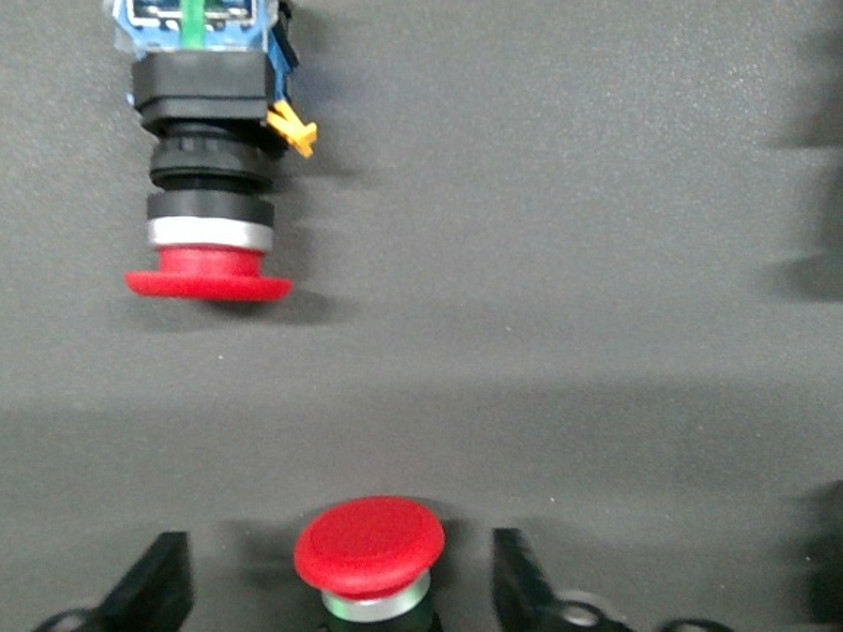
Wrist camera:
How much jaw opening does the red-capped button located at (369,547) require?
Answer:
Roughly 3.8 cm
